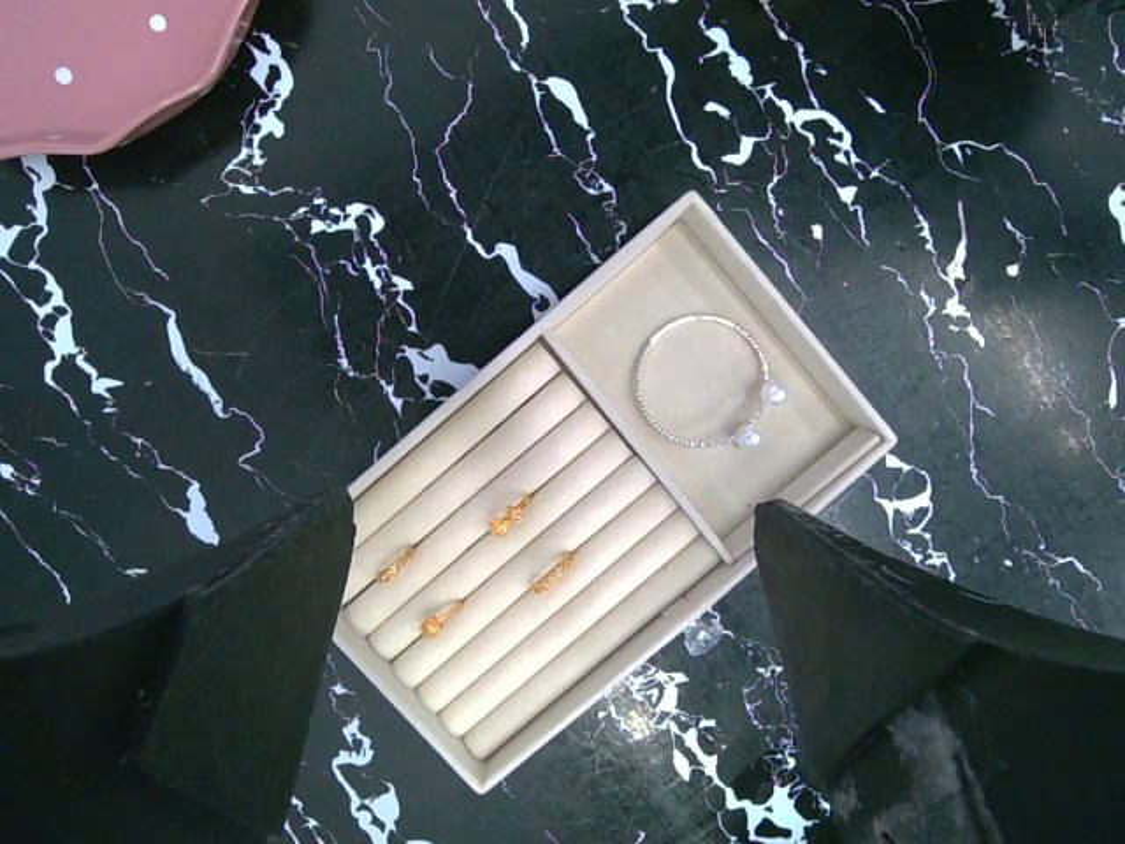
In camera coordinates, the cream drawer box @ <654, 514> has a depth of 0.292 m.
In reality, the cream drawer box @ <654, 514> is 0.132 m wide.
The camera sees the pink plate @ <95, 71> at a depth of 0.276 m.
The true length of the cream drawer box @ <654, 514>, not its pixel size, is 0.227 m.
